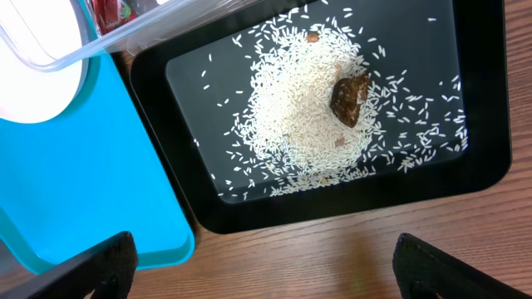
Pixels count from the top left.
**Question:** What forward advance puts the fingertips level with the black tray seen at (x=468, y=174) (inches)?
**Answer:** Approx. 5.2 in.

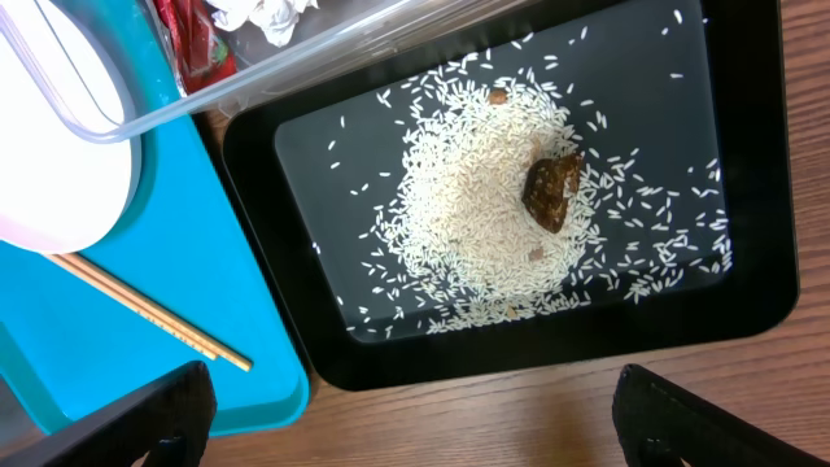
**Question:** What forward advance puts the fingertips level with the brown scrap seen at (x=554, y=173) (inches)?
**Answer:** Approx. 5.4 in.

